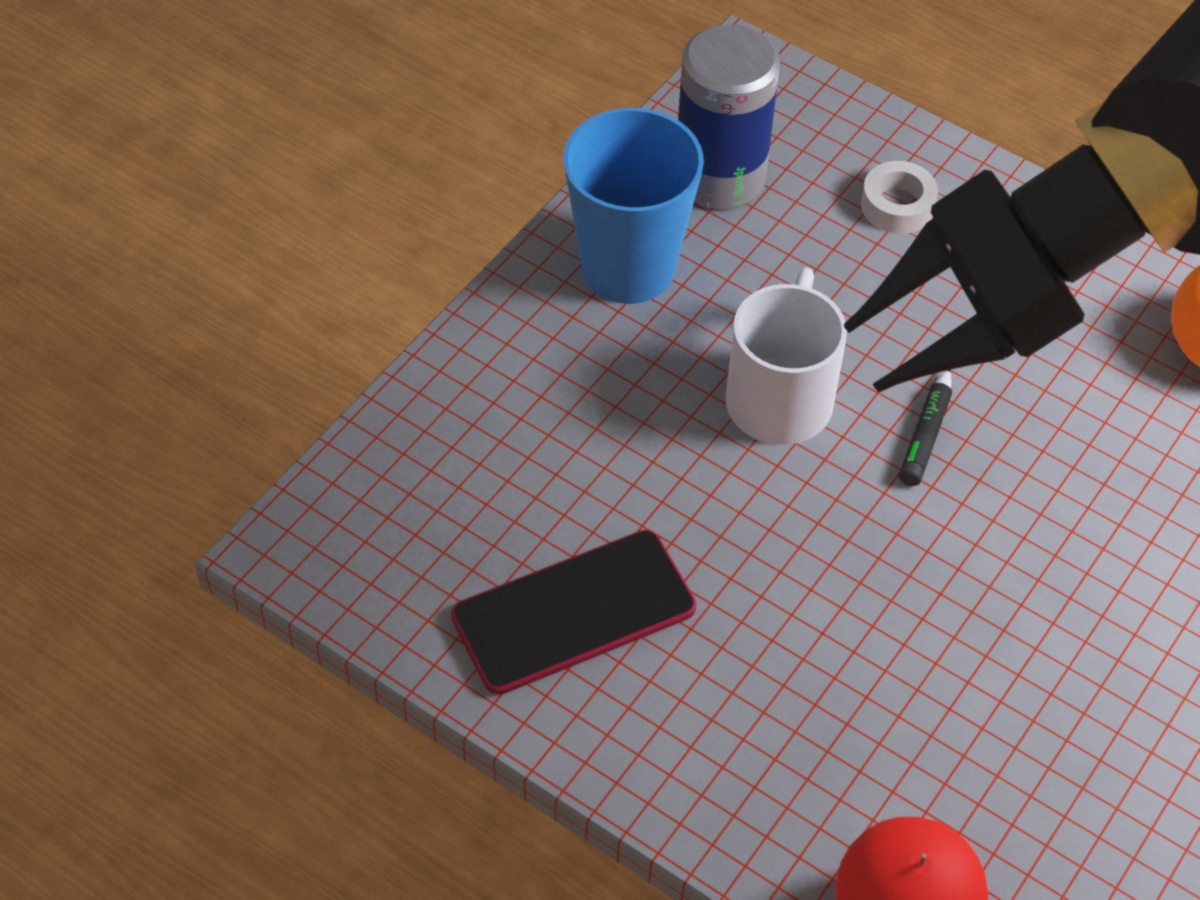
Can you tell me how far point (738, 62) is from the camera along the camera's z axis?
140.9cm

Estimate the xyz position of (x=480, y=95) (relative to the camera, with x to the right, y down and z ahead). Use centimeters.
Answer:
(-14.7, -43.7, 259.3)

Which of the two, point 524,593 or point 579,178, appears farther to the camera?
point 579,178

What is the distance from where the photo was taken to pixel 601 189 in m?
1.439

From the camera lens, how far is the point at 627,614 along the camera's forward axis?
4.237 feet

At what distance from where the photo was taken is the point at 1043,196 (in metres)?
1.039

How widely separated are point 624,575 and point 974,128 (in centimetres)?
142.5

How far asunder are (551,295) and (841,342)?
224 millimetres

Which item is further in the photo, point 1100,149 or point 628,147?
point 628,147

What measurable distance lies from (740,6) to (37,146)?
0.895 meters

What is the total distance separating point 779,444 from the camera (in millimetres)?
1378

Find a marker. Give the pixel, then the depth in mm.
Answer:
(926, 431), 1368 mm

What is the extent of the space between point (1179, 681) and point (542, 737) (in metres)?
0.390

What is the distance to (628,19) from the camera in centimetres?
267.6

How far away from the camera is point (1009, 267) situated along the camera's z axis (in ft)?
3.414

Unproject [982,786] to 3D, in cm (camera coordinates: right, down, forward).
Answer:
(22.5, 19.8, 123.8)

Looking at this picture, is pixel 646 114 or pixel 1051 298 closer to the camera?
pixel 1051 298

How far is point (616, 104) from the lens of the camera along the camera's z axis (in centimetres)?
258.9
